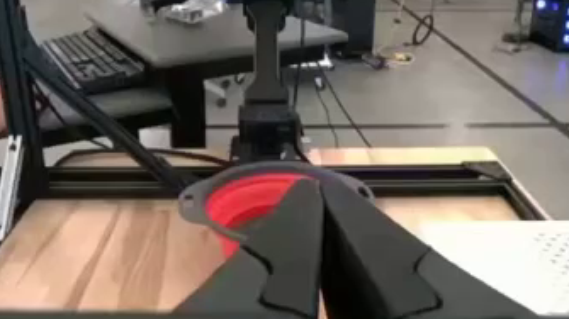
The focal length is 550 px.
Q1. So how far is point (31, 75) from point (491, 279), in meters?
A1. about 0.656 meters

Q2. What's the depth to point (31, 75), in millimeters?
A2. about 775 millimeters

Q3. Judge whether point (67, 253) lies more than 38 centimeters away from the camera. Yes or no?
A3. yes

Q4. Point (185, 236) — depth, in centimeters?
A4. about 77.3 centimeters

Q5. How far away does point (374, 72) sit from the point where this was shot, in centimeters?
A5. about 422.5 centimeters

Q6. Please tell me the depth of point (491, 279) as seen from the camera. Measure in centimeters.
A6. about 47.7 centimeters

